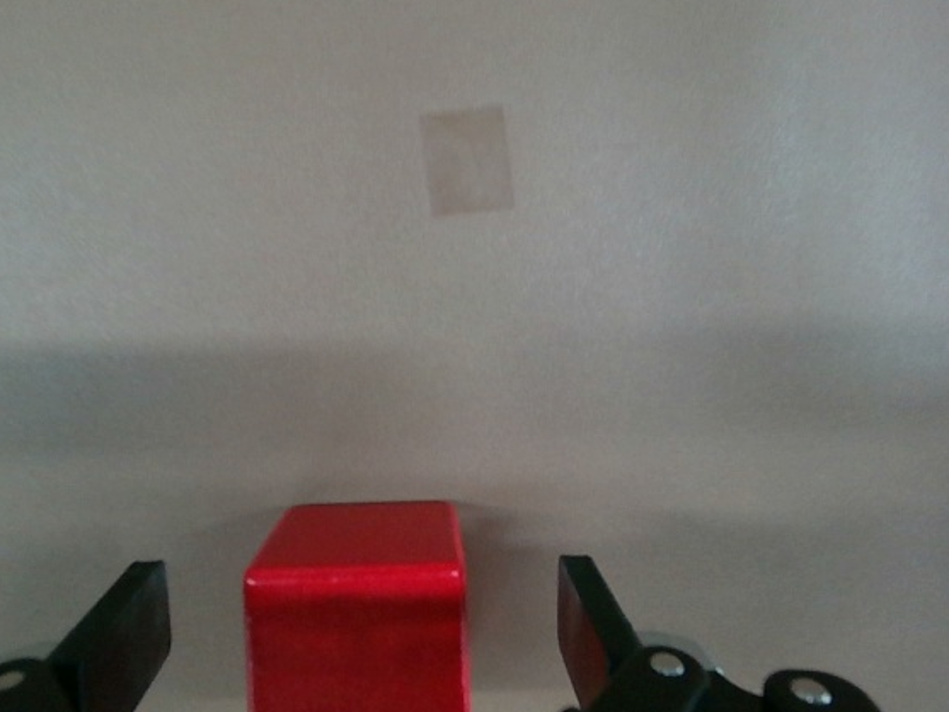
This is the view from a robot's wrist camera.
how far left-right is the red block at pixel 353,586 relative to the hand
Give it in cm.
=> left: 0.2 cm
